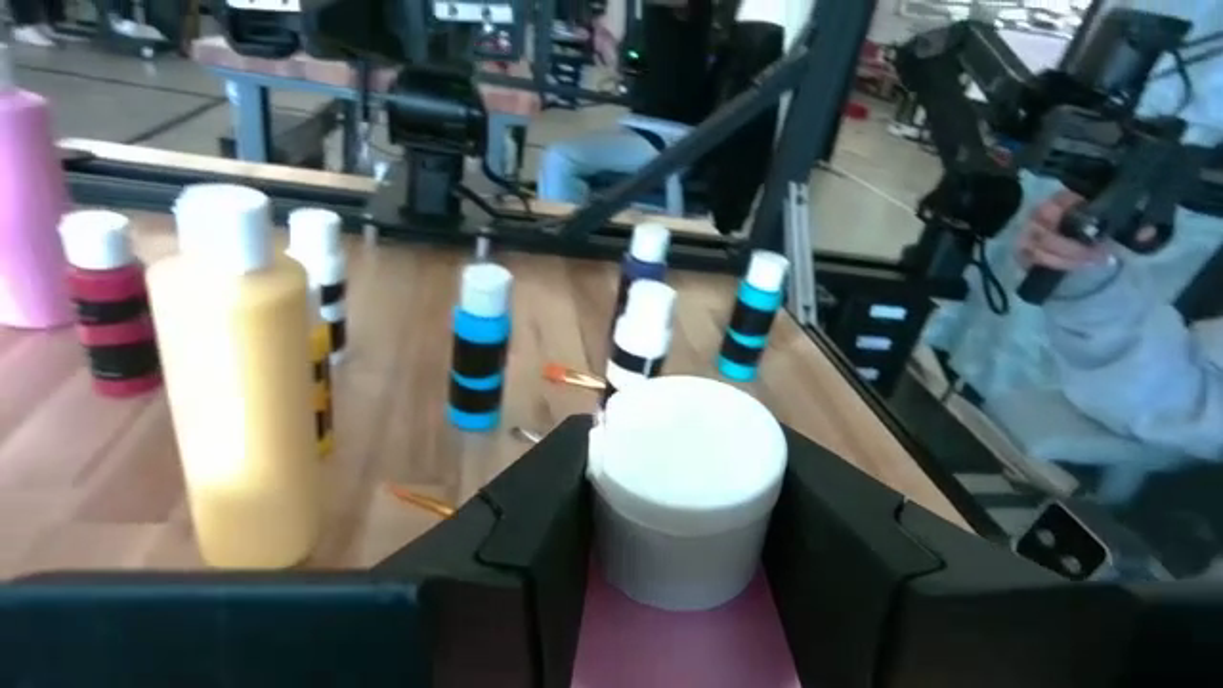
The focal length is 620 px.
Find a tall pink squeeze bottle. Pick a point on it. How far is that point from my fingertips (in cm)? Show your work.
Where the fingertips would meet: at (673, 458), depth ≈ 11.0 cm
Tall pink squeeze bottle: at (35, 306), depth ≈ 38.0 cm
Forward = object depth - fingertip depth = 38.0 - 11.0 = 27.0 cm
Right of the fingertips ≈ -37.0 cm
Down from the fingertips ≈ -4.6 cm
Distance = √(forward² + right² + down²) = √(27.0² + (-37.0)² + (-4.6)²) = 46.0 cm
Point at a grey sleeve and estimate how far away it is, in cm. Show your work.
Position in the image: (1139, 371)
Edge pixels: (1101, 421), (1181, 322)
Span in pixels = √((1181 - 1101)² + (421 - 322)²) = 127 px
True span ≈ 12.9 cm
Distance = focal length × true span / span in pixels = 620 × 12.9 / 127 = 63.0 cm
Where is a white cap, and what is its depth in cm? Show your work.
Position in the image: (96, 237)
Edge pixels: (91, 210), (101, 270)
Span in pixels = √((101 - 91)² + (270 - 210)²) = 61 px
True span ≈ 3.1 cm
Distance = focal length × true span / span in pixels = 620 × 3.1 / 61 = 31.5 cm
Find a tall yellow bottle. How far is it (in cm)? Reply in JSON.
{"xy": [226, 287], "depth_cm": 20.7}
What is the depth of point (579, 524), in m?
0.084
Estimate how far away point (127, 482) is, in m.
0.299
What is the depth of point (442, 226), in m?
0.611
